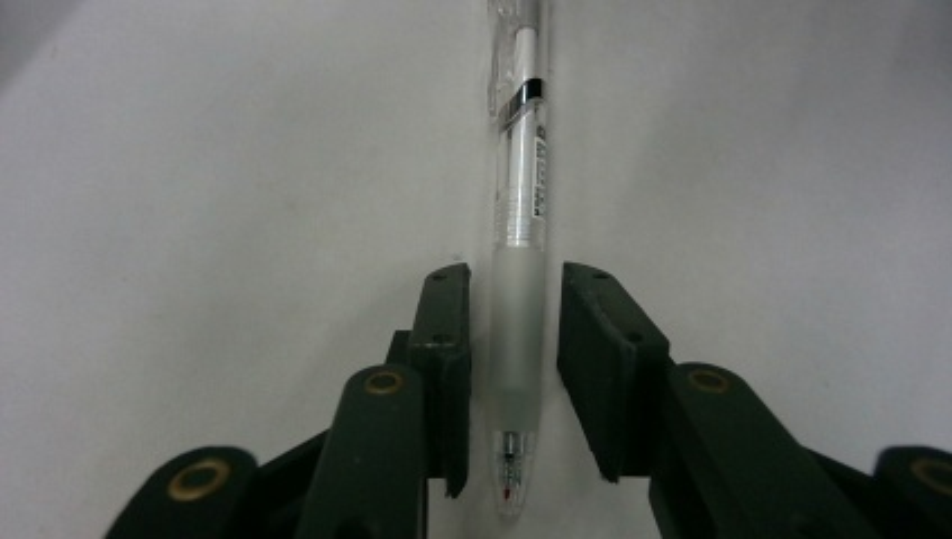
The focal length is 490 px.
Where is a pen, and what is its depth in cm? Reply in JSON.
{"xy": [517, 84], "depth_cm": 11.8}
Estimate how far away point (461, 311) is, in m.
0.080
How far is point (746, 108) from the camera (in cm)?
13.0
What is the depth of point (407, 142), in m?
0.124
